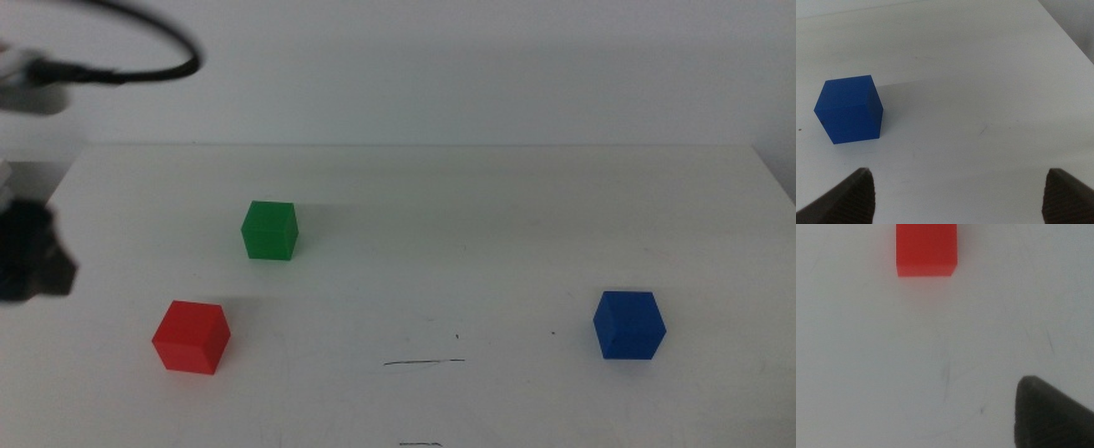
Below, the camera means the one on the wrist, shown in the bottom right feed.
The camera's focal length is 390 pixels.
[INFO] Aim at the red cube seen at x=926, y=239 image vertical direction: up
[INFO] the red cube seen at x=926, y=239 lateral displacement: right 2.6 centimeters
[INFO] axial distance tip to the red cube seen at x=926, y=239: 20.2 centimeters
